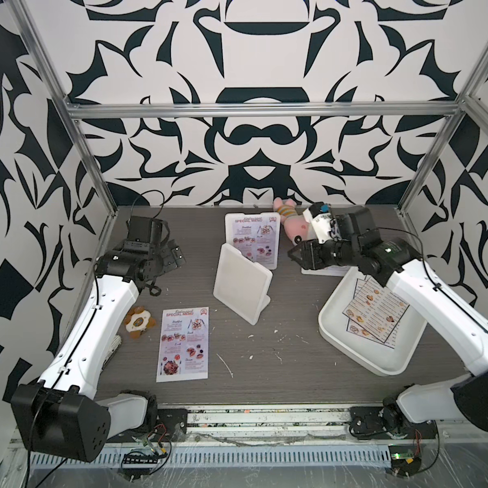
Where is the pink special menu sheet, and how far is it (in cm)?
(183, 354), 86.8 cm
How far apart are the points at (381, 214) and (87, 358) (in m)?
1.132
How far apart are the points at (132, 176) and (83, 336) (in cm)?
86.6
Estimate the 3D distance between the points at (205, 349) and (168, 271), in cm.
29.3
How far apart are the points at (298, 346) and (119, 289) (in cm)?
57.4
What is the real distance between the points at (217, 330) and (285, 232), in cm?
41.6
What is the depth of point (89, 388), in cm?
41.5
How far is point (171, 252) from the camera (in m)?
0.732
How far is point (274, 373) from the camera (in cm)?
83.9
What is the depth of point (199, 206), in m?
1.256
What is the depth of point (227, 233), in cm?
94.9
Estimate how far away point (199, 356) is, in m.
0.864
